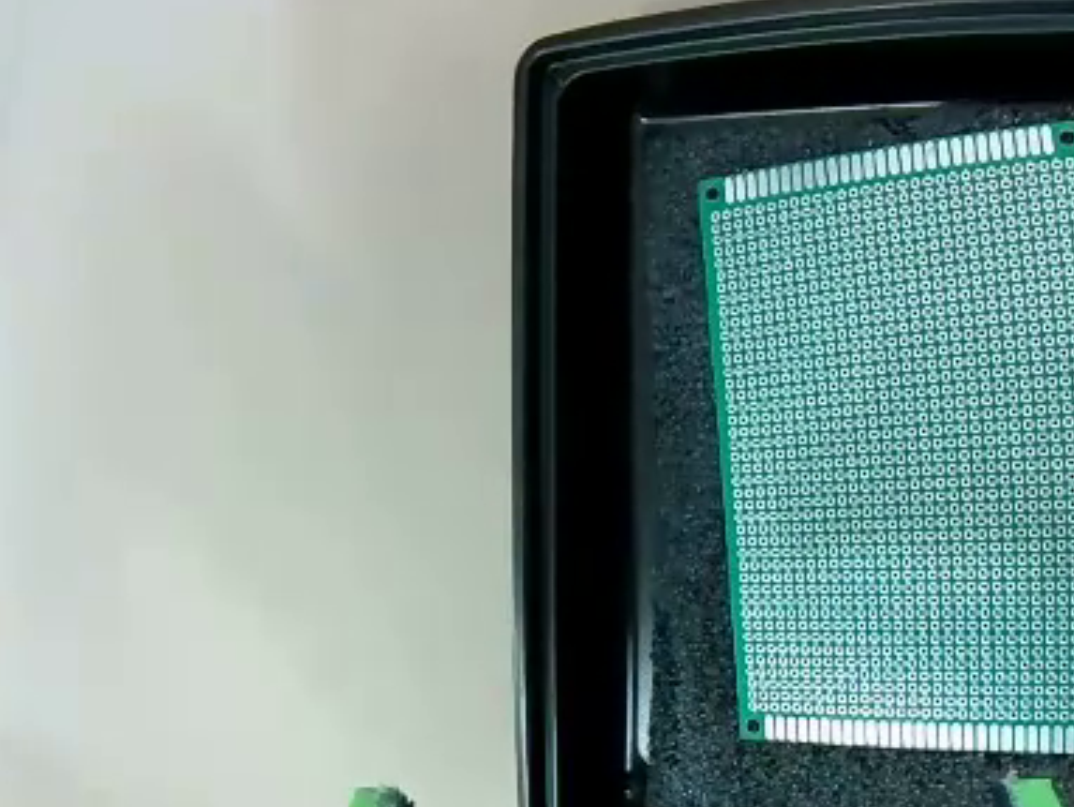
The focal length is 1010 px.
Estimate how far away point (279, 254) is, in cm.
29.0
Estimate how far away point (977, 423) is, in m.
0.189
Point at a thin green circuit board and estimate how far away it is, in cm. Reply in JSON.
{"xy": [903, 296], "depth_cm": 19.1}
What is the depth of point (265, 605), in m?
0.314
